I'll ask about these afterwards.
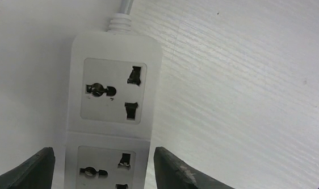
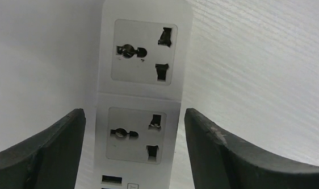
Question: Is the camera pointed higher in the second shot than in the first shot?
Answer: no

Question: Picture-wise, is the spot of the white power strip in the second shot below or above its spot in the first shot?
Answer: above

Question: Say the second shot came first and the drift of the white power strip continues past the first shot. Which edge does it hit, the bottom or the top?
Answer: the bottom

